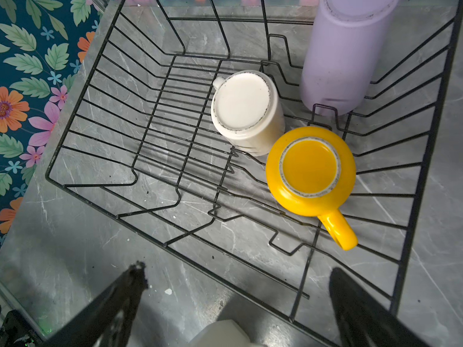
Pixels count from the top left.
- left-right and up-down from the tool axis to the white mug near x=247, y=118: 2 centimetres right and 3 centimetres up
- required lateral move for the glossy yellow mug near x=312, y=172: right
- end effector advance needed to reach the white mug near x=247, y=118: 16 centimetres
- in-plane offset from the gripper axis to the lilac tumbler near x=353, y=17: 10 centimetres right and 11 centimetres up
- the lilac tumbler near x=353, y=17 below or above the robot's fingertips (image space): above
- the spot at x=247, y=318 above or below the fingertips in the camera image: below
